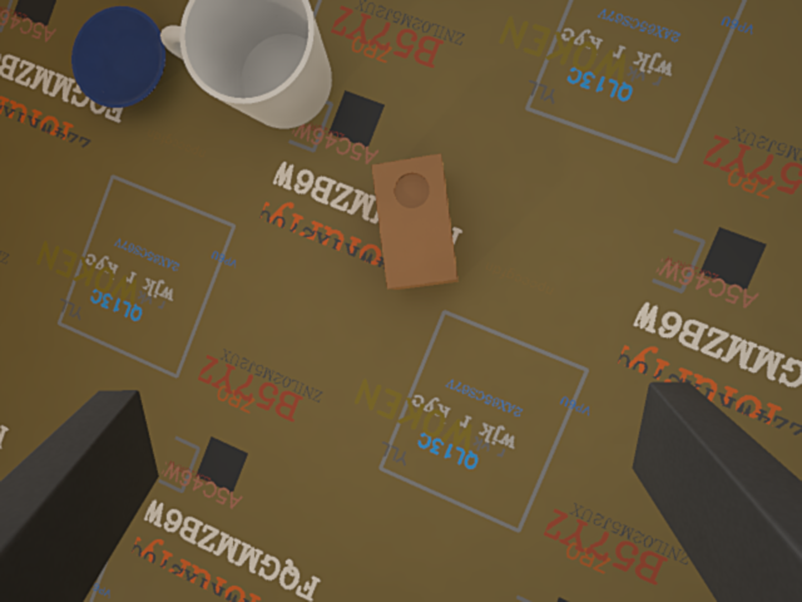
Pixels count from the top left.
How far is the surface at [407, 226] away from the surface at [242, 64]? Approx. 194 mm.
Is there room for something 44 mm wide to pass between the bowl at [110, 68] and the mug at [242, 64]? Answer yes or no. No.
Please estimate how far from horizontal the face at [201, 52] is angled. Approx. 84 deg.
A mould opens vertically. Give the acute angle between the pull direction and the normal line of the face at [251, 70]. Approx. 0 deg.
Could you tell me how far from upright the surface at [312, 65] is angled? Approx. 5 deg.
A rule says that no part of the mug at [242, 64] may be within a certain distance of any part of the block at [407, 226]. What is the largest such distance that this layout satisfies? Approx. 69 mm.
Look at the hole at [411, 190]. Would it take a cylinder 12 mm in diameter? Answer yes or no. Yes.
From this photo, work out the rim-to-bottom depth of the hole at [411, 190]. Approx. 4 mm.
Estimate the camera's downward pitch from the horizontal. Approx. 83 deg.
